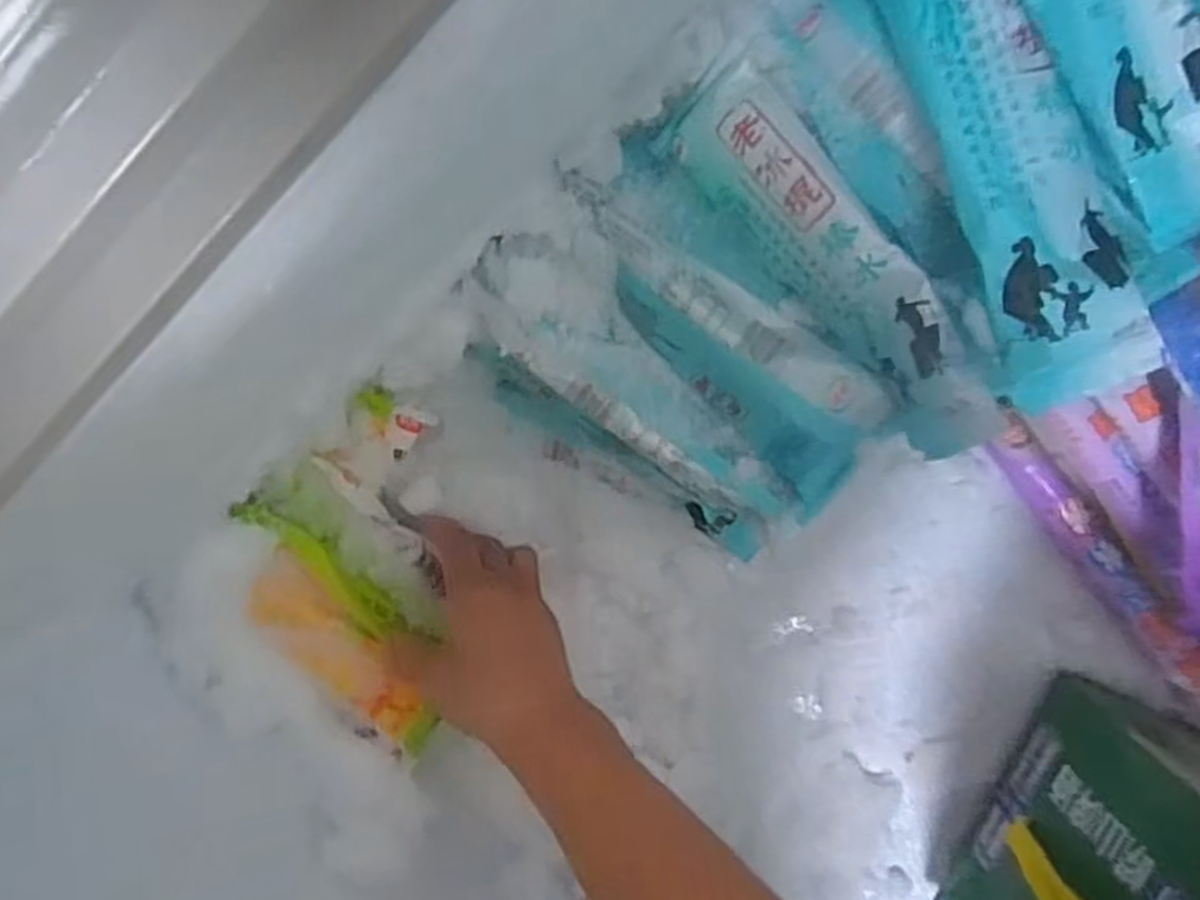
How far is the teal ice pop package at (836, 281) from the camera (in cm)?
40.4
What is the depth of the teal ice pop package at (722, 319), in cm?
44.8
